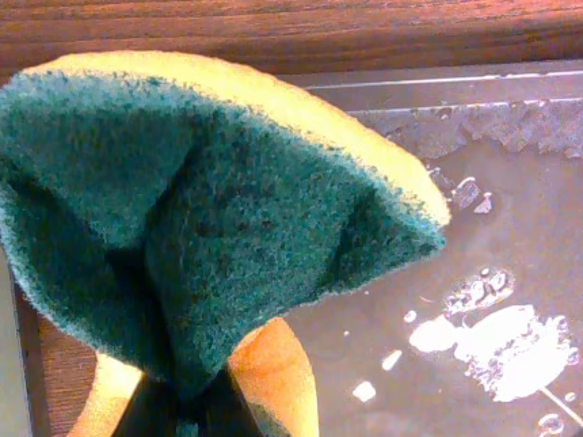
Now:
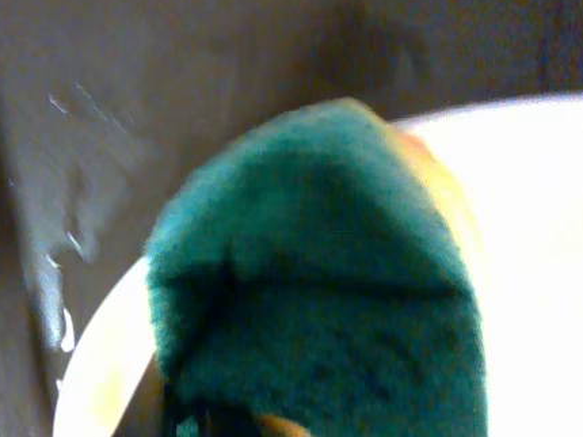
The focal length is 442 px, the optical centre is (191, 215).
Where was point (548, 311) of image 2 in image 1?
[425, 335]
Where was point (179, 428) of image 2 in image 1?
on the gripper
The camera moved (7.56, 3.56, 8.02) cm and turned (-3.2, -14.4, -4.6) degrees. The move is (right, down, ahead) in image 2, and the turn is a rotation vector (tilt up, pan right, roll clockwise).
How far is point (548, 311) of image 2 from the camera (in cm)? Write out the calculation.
In image 1: (425, 335)
Lens distortion: small
Without the rotation = (425, 335) rotated by (3.2, 14.4, 4.6) degrees = (575, 355)
Parallax in y = 355 - 311 = 44 px
Pixels from centre = 355 - 215 = 140 px
Depth = (focal length * move down - pixels from centre * move ahead) / parallax = (442 * 3.56 - 140 * 8.02) / 44 = (1573.52 - 1122.8) / 44 = 450.72 / 44 = 10.2 cm
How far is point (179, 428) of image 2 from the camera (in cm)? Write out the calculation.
In image 1: it moves with the camera, so can't triangulate
Depth ~ 6.3 cm
